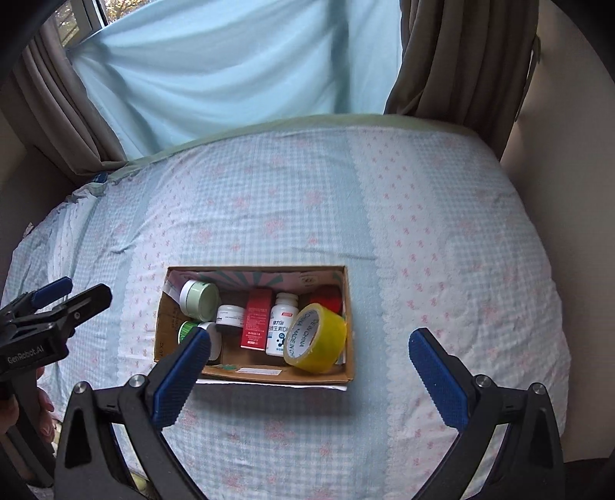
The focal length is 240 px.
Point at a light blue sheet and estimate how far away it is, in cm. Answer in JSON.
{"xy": [154, 90], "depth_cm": 61.8}
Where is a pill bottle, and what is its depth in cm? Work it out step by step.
Location: (285, 309)
Edge pixels: (269, 355), (290, 293)
Size in the image = √((290 − 269)² + (355 − 293)²) = 65 px
Physical size ≈ 10.7 cm
Depth = focal length × physical size ÷ size in the image = 240 × 10.7 ÷ 65 = 39.5 cm
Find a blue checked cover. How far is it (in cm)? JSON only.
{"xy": [434, 237], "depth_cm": 43.9}
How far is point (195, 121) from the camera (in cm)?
81.1
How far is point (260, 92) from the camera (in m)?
0.730
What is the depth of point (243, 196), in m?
0.533
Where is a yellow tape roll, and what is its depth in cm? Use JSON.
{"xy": [314, 340], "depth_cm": 28.4}
